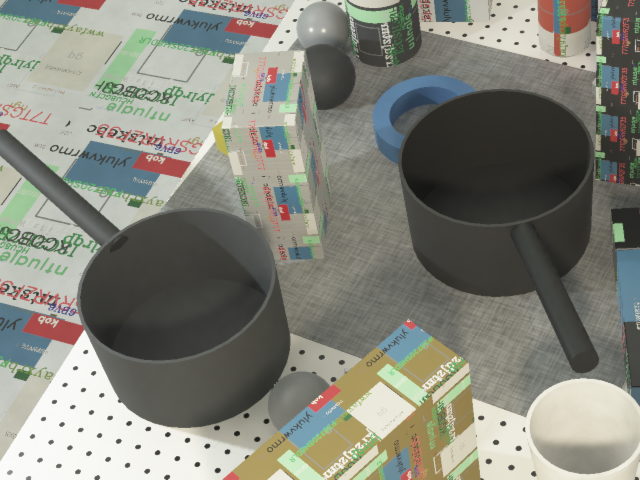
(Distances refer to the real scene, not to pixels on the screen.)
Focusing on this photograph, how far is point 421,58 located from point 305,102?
276 mm

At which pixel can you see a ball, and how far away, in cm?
[330, 75], 137.2 cm

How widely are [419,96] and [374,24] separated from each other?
0.284 ft

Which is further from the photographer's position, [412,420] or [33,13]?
[33,13]

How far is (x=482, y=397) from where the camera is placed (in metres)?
1.16

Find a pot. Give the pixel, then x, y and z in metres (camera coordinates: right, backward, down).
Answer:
(174,305), at (-0.133, -1.268, 0.060)

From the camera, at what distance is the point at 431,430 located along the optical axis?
99.8 centimetres

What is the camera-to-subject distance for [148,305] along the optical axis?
1272 mm

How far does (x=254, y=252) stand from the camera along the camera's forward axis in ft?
4.00

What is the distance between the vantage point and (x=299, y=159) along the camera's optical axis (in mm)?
1189

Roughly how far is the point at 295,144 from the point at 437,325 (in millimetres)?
202

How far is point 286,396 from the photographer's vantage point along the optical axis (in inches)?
44.12

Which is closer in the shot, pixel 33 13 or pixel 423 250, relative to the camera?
pixel 423 250

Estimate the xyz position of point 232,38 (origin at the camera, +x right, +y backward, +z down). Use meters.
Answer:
(-0.174, -2.767, -0.402)

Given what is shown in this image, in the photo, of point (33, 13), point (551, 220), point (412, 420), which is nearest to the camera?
point (412, 420)

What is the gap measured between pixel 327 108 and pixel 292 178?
0.21 m

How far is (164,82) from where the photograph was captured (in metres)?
2.71

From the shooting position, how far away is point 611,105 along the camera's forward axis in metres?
1.23

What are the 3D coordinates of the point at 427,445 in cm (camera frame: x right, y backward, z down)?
(7.8, -100.6, 14.9)
